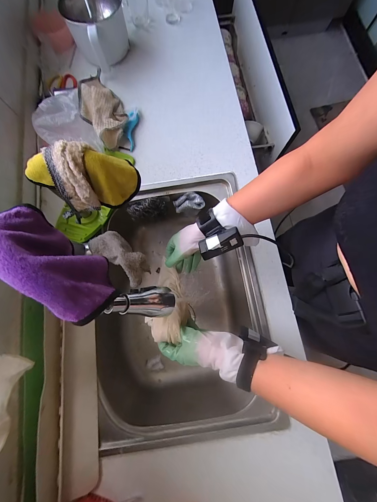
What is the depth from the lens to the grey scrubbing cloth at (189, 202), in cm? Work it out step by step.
Edge pixels: (173, 204), (204, 201)
Actual size across the line of sight ≈ 8.3 cm
Apparent size = √((204 − 173)² + (204 − 201)²) = 31 px
Focal length ≈ 220 px
Depth = focal length × actual size / apparent size = 220 × 8.3 / 31 = 58.9 cm
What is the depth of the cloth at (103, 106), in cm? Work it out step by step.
Edge pixels: (80, 81), (122, 137)
Actual size across the line of sight ≈ 18.9 cm
Apparent size = √((122 − 80)² + (137 − 81)²) = 70 px
Depth = focal length × actual size / apparent size = 220 × 18.9 / 70 = 59.4 cm
